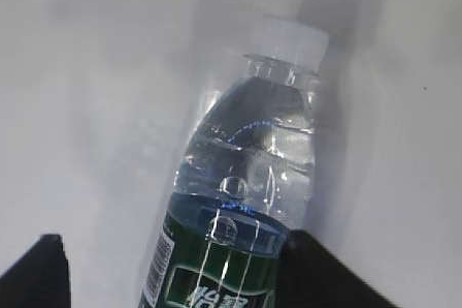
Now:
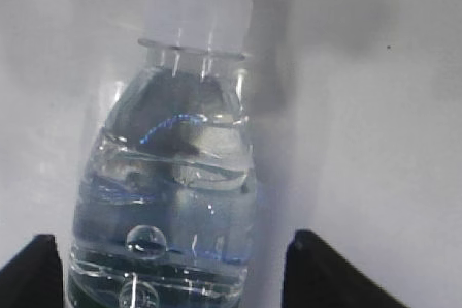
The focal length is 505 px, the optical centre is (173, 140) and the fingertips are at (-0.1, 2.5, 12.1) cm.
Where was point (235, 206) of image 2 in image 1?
[297, 183]
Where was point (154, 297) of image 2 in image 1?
[233, 230]
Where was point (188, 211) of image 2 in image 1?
[263, 181]
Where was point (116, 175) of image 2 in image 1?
[216, 142]
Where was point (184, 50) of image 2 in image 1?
[277, 61]
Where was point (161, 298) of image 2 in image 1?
[238, 231]
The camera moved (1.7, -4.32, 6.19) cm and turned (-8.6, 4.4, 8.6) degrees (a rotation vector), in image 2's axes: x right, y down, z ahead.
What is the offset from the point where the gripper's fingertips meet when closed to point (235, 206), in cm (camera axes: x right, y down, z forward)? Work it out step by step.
Same point in image 1: (297, 183)
Lens distortion: small
Corrected for the turn = (297, 183) rotated by (8.6, -4.4, -8.6) degrees = (256, 91)
Parallax in y = 91 - 206 = -115 px
Pixels from centre = 91 - 140 = -49 px
Depth = (focal length × move down - pixels from centre × move ahead) / parallax = (505 × (-4.32) - (-49) × 6.19) / (-115) = (-2181.6 - (-303.31)) / (-115) = -1878.29 / (-115) = 16.3 cm
Right of the camera = (x - centre x) × depth / focal length = (235 - 173) × 16.3 / 505 = 2.0 cm
Down from the camera = (y - centre y) × depth / focal length = (206 - 140) × 16.3 / 505 = 2.1 cm
Offset = (right, down, depth) - fingertips = (2.0, 2.1, 16.3) - (-0.1, 2.5, 12.1) = (2.1, -0.4, 4.2) cm
If I closed now, would that point be between the fingertips? no
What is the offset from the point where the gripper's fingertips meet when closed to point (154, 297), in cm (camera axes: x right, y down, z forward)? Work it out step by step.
Same point in image 1: (233, 230)
Lens distortion: small
Corrected for the turn = (233, 230) rotated by (8.6, -4.4, -8.6) degrees = (200, 146)
Parallax in y = 146 - 297 = -151 px
Pixels from centre = 146 - 140 = 6 px
Depth = (focal length × move down - pixels from centre × move ahead) / parallax = (505 × (-4.32) - 6 × 6.19) / (-151) = (-2181.6 - 37.14) / (-151) = -2218.74 / (-151) = 14.7 cm
Right of the camera = (x - centre x) × depth / focal length = (154 - 173) × 14.7 / 505 = -0.6 cm
Down from the camera = (y - centre y) × depth / focal length = (297 - 140) × 14.7 / 505 = 4.6 cm
Offset = (right, down, depth) - fingertips = (-0.6, 4.6, 14.7) - (-0.1, 2.5, 12.1) = (-0.5, 2.1, 2.6) cm
If I closed now, would that point be between the fingertips? no
